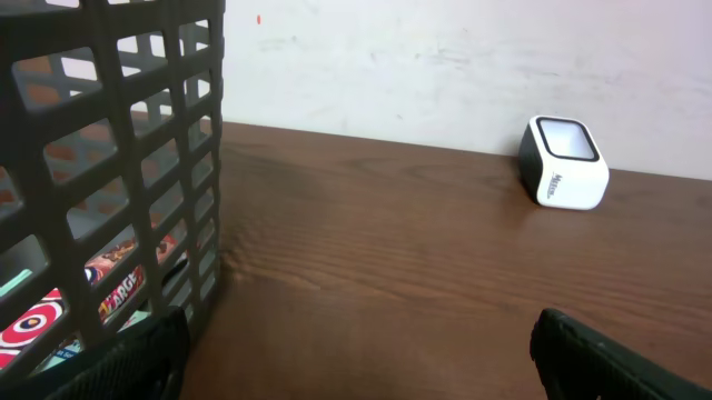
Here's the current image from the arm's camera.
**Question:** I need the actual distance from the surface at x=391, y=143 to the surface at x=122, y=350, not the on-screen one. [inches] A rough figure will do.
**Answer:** about 22 inches

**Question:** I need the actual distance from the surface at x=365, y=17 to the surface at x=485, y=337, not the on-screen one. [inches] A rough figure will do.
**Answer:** about 18 inches

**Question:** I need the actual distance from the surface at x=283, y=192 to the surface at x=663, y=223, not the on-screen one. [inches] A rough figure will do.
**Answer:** about 20 inches

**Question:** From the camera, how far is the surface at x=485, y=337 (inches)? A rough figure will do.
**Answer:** about 12 inches

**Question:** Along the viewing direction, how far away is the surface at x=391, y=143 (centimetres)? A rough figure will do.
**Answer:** about 60 centimetres

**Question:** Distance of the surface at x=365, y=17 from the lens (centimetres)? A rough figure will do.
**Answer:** about 52 centimetres

